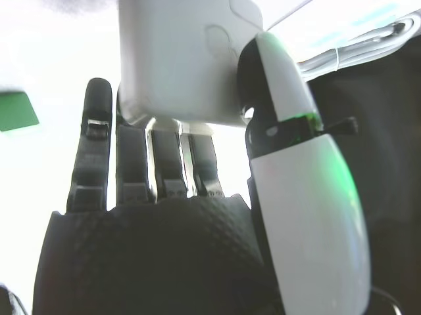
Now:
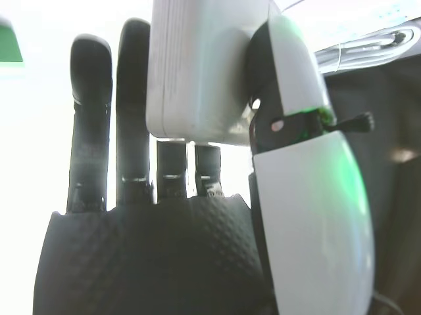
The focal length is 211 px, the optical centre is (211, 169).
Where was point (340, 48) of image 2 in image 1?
[337, 48]
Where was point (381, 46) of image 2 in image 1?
[381, 39]
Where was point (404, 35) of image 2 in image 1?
[403, 24]
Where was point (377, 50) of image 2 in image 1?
[378, 42]
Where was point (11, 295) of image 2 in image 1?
out of view
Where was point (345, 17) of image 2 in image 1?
[333, 26]
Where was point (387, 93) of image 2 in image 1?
[402, 75]
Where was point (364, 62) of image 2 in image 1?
[366, 56]
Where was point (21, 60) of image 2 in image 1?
[38, 122]
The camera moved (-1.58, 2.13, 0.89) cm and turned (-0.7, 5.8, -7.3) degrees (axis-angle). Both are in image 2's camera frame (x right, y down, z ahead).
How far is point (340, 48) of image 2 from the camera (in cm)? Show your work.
Same point in image 1: (337, 48)
Lens distortion: too large to triangulate
Estimated depth ~ 26.9 cm
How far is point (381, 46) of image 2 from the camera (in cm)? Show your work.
Same point in image 1: (381, 39)
Lens distortion: too large to triangulate
Estimated depth ~ 27.2 cm
